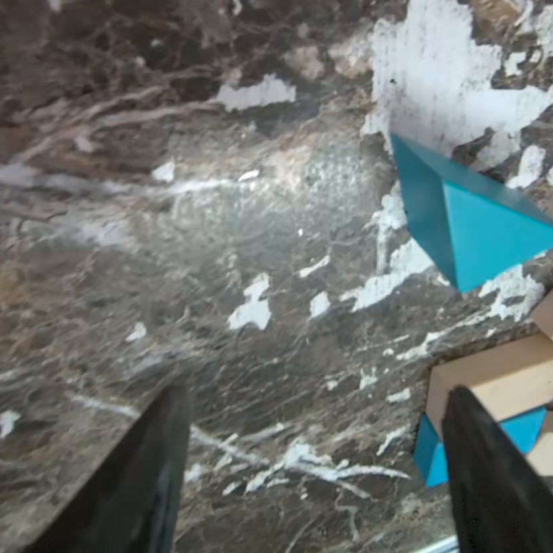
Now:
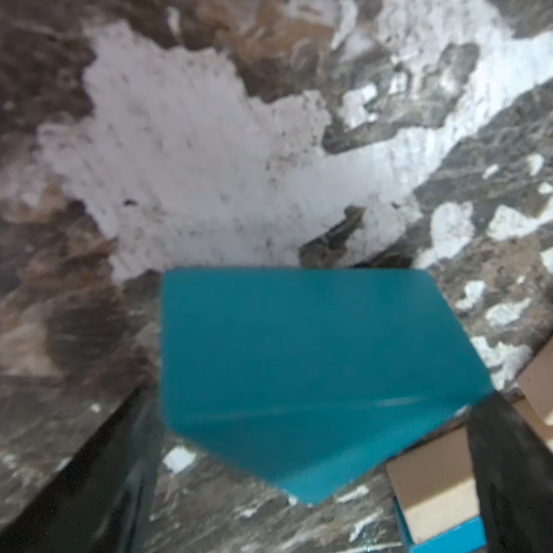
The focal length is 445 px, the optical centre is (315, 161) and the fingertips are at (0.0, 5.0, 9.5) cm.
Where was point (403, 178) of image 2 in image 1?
[519, 118]
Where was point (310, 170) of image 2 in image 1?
[479, 95]
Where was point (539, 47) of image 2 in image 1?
out of view
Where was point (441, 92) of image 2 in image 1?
[552, 70]
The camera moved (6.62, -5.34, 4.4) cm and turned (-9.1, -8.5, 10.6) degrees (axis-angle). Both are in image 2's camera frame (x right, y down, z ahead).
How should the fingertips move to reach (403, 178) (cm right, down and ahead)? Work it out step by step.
Match in image 1: (519, 118)
Lens distortion: small
Without the rotation = (519, 118) rotated by (9.1, 8.5, -10.6) degrees = (595, -10)
Disparity in x = 595 − 403 = 192 px
Pixels from centre = 595 − 315 = 280 px
Depth = (focal length × move right − pixels from centre × move ahead) / disparity = (445 × 6.62 − 280 × 4.4) / 192 = (2945.9 − 1232) / 192 = 1713.9 / 192 = 8.9 cm
Right of the camera = (x − centre x) × depth / focal length = (403 − 315) × 8.9 / 445 = 1.8 cm
Down from the camera = (y − centre y) × depth / focal length = (178 − 161) × 8.9 / 445 = 0.3 cm
Offset = (right, down, depth) − fingertips = (1.8, 0.3, 8.9) − (0.0, 5.0, 9.5) = (1.8, -4.7, -0.6) cm
Is that point where the fingertips would close? no
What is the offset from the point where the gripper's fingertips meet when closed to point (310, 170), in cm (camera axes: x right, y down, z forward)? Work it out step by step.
Match in image 1: (479, 95)
Lens distortion: small
Without the rotation = (479, 95) rotated by (9.1, 8.5, -10.6) degrees = (544, -26)
Disparity in x = 544 − 310 = 234 px
Pixels from centre = 544 − 315 = 229 px
Depth = (focal length × move right − pixels from centre × move ahead) / disparity = (445 × 6.62 − 229 × 4.4) / 234 = (2945.9 − 1007.6) / 234 = 1938.3 / 234 = 8.3 cm
Right of the camera = (x − centre x) × depth / focal length = (310 − 315) × 8.3 / 445 = -0.1 cm
Down from the camera = (y − centre y) × depth / focal length = (170 − 161) × 8.3 / 445 = 0.2 cm
Offset = (right, down, depth) − fingertips = (-0.1, 0.2, 8.3) − (0.0, 5.0, 9.5) = (-0.1, -4.8, -1.2) cm
Is that point where the fingertips would close? no
